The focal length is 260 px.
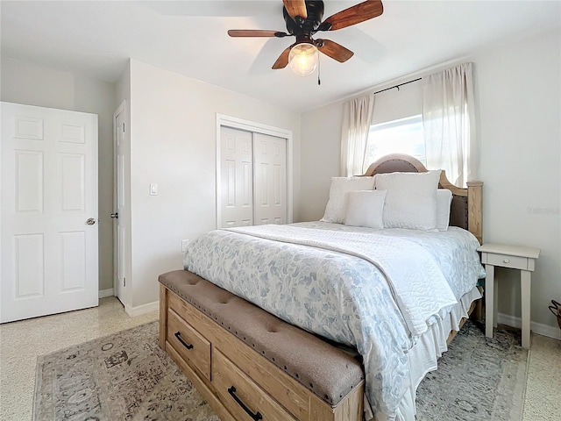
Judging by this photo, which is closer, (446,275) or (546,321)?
(446,275)

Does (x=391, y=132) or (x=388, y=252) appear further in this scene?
(x=391, y=132)

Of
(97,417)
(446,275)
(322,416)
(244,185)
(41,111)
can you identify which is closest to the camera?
(322,416)

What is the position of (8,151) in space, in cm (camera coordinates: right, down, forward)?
(-249, -54, 238)

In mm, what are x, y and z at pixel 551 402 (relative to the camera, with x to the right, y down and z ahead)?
(1465, 1034, 1406)

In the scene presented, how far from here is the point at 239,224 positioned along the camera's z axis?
354 cm

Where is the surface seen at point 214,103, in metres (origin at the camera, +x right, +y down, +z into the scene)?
(-0.80, -1.30, 3.15)

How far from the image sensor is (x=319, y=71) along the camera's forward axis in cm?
277

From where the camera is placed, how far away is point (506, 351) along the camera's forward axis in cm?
189

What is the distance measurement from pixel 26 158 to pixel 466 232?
13.5 feet

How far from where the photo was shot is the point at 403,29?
2.07m

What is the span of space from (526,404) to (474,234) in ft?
4.54

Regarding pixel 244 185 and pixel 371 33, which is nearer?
pixel 371 33

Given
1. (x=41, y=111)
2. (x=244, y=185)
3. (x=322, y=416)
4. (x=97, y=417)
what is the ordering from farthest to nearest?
(x=244, y=185) > (x=41, y=111) > (x=97, y=417) > (x=322, y=416)

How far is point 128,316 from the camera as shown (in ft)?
8.28

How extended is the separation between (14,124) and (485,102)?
4359 millimetres

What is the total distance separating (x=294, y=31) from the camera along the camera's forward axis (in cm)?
187

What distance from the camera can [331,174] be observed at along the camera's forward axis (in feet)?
12.3

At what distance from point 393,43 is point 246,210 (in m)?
2.46

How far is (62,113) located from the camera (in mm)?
2605

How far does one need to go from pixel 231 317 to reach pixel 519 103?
287 centimetres

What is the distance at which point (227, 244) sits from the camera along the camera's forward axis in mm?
1748

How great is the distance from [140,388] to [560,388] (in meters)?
2.43
